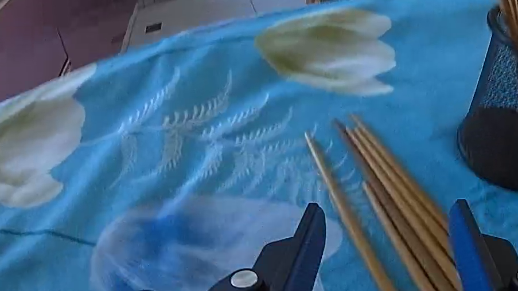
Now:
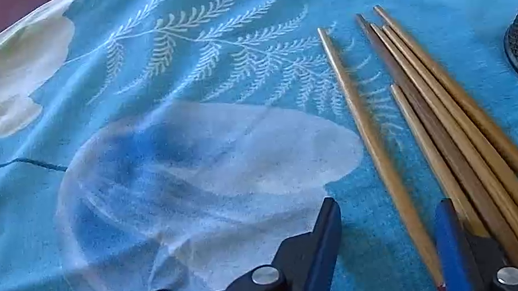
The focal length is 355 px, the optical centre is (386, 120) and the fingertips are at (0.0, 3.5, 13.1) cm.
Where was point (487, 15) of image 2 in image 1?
[443, 111]
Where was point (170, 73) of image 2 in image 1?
[181, 167]
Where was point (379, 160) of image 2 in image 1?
[357, 239]
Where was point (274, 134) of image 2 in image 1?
[273, 224]
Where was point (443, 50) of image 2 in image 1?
[404, 149]
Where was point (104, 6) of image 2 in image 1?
[112, 95]
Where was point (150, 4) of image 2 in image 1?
[156, 99]
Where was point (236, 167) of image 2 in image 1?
[245, 249]
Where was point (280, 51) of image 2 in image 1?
[272, 151]
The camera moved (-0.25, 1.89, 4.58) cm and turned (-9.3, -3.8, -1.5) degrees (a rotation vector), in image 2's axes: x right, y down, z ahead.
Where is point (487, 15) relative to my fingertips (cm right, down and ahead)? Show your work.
Match in image 1: (443, 111)
Lens distortion: too large to triangulate
Estimated depth ≈ 21.5 cm
Right of the camera ≈ 6.5 cm
Down from the camera ≈ -6.8 cm
Offset = (right, down, depth) - fingertips = (6.5, -6.8, 21.5) - (0.0, 3.5, 13.1) = (6.5, -10.3, 8.4) cm
Between the fingers? no
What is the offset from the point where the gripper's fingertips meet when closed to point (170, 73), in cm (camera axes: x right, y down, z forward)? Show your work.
Match in image 1: (181, 167)
Lens distortion: large, but it has little effect on this depth
With the camera's turn undone = (181, 167) rotated by (9.3, 3.8, 1.5) degrees = (212, 104)
Shift in x = 212 - 170 = 42 px
Pixels from centre = 212 - 386 = -174 px
Depth = (focal length * move right - pixels from centre * move ahead) / shift = (355 * (-0.25) - (-174) * 4.58) / 42 = (-88.75 - (-796.92)) / 42 = 708.17 / 42 = 16.9 cm
Right of the camera ≈ -12.0 cm
Down from the camera ≈ -2.6 cm
Offset = (right, down, depth) - fingertips = (-12.0, -2.6, 16.9) - (0.0, 3.5, 13.1) = (-12.0, -6.1, 3.8) cm
Between the fingers? no
